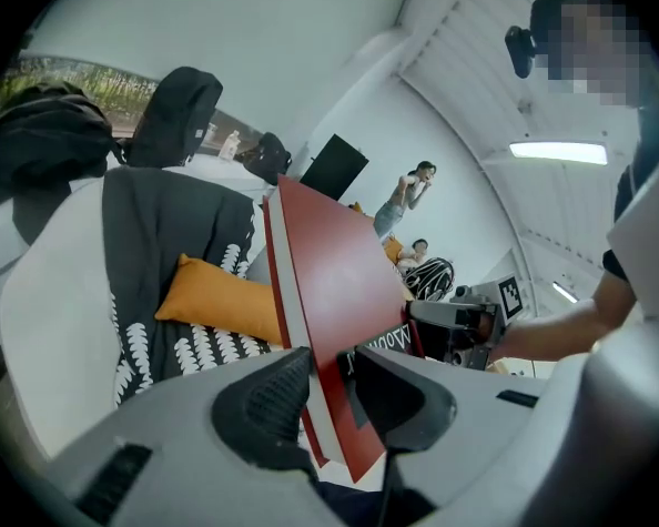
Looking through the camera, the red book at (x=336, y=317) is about 11.8 cm away.
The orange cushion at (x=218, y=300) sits 35.2 cm from the camera.
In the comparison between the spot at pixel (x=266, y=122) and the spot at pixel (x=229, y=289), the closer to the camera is the spot at pixel (x=229, y=289).
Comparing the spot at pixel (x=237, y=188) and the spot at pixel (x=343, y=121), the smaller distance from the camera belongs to the spot at pixel (x=237, y=188).
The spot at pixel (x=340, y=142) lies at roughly 125.6 cm from the camera.
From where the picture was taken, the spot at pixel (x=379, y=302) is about 14.8 cm away.
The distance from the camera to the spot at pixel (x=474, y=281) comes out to 298.4 cm.
